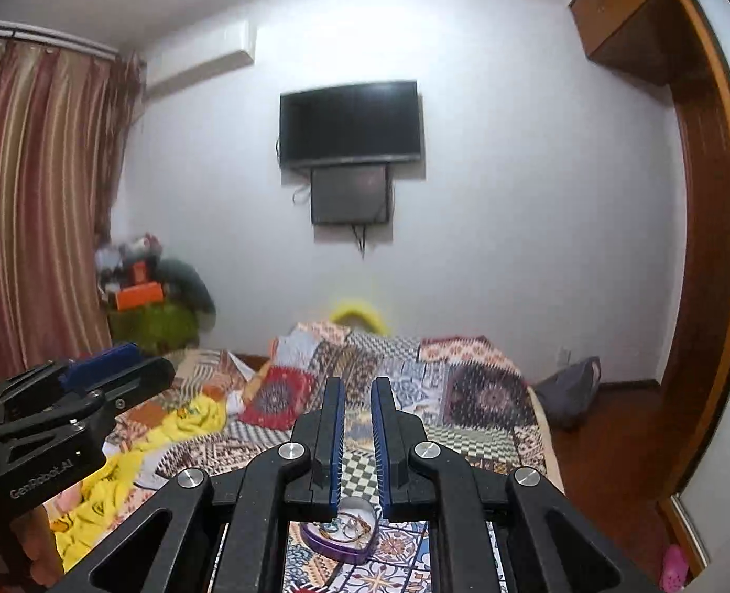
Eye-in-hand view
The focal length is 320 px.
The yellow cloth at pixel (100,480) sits 1.4 feet from the camera.
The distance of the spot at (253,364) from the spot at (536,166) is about 5.4 feet.
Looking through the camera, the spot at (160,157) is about 5.7 feet away.
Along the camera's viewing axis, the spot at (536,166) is 4.6 feet out.
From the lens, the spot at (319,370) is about 2.9 feet away.
